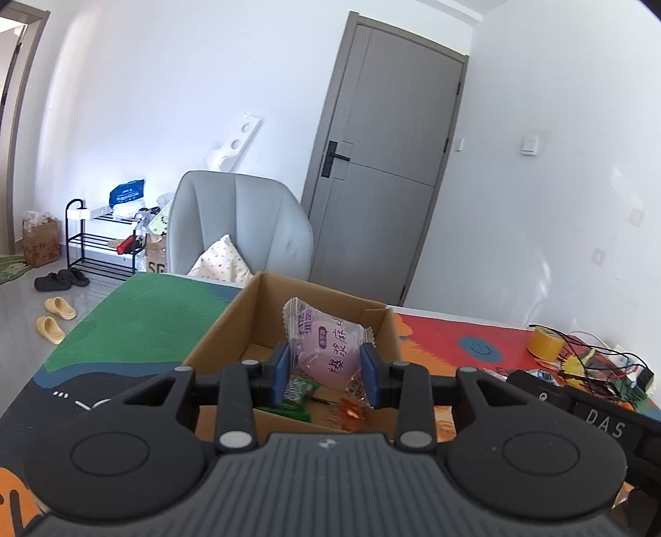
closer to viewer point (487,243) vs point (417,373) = Point (417,373).
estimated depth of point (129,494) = 0.04 metres.
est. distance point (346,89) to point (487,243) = 1.22 metres.
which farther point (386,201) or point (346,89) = Point (386,201).
